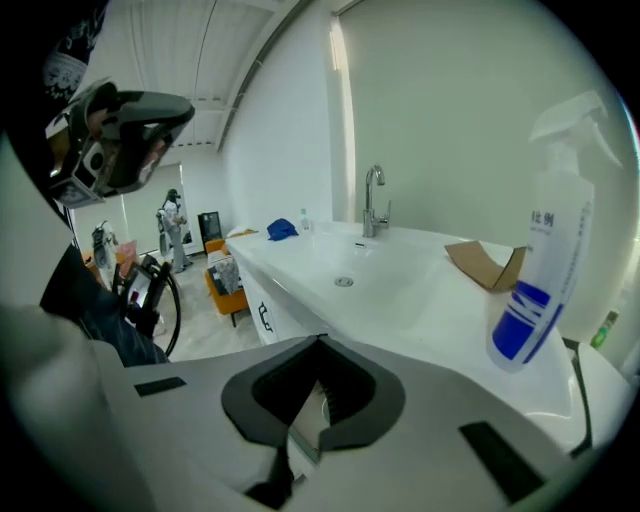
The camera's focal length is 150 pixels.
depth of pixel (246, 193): 72 inches
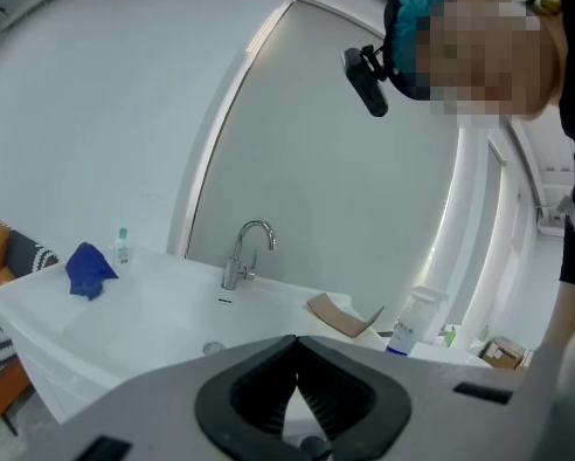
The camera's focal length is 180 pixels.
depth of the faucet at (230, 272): 22 inches
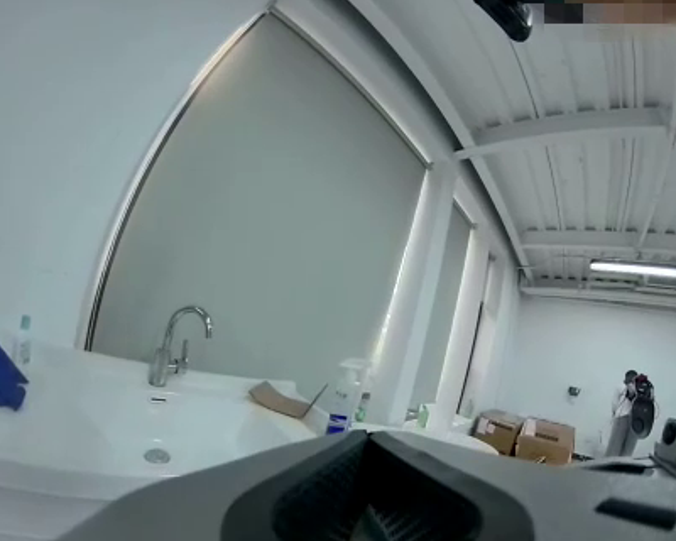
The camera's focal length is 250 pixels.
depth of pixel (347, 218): 59 inches
